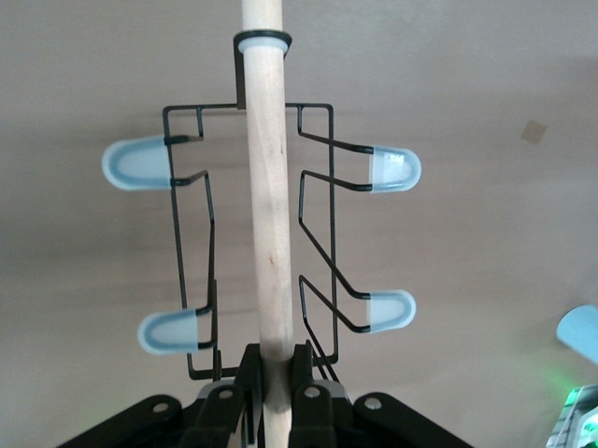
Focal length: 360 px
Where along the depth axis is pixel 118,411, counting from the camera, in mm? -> 493
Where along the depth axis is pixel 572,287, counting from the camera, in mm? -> 572
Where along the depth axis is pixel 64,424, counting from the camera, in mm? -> 483
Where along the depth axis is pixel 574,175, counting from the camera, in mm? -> 486
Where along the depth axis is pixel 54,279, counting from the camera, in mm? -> 402
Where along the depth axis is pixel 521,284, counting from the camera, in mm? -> 548
